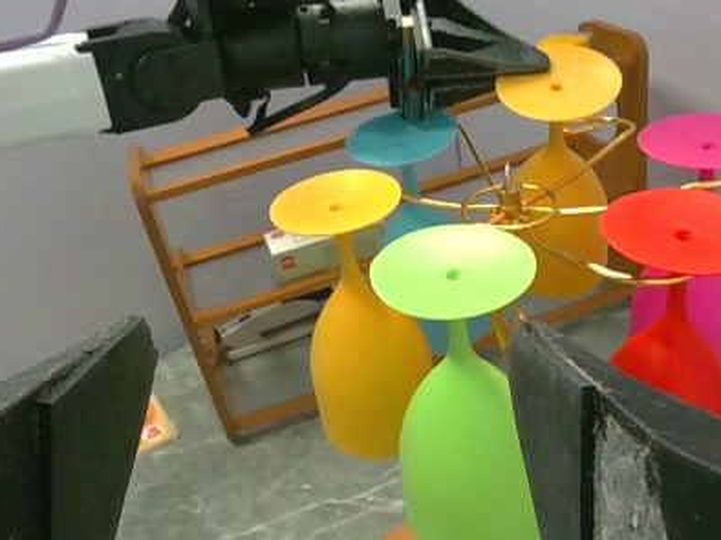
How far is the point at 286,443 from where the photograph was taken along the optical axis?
74.4 cm

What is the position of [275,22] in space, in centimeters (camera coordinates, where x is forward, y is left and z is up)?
(45.1, 5.4, 15.7)

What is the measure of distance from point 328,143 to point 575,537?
0.544 m

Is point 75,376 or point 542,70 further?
point 542,70

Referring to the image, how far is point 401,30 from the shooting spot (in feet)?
1.403

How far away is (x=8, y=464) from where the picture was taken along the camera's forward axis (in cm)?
8.8

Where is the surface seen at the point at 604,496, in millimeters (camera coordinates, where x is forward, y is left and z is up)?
(94, -32, -29)

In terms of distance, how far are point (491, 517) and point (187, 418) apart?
505 mm

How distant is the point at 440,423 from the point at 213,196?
61.4 cm

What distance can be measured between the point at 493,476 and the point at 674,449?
0.300 m

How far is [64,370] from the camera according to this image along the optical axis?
0.110m

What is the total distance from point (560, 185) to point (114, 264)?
600 millimetres

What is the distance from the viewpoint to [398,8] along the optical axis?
1.440 ft

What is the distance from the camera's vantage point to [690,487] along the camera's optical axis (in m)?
0.070

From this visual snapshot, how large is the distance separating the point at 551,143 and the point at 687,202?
131 mm

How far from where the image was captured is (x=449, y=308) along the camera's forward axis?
0.312 m

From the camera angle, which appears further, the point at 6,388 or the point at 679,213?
the point at 679,213

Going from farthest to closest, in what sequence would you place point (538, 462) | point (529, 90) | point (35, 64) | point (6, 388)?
point (529, 90) > point (35, 64) > point (538, 462) > point (6, 388)

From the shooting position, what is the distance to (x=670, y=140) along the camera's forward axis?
0.413 meters

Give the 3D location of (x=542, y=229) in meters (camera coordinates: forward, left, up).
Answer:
(0.434, -0.110, 0.025)

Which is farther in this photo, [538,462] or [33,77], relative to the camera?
[33,77]

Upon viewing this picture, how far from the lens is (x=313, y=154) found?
0.626 m

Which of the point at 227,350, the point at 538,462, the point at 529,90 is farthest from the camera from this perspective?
the point at 227,350
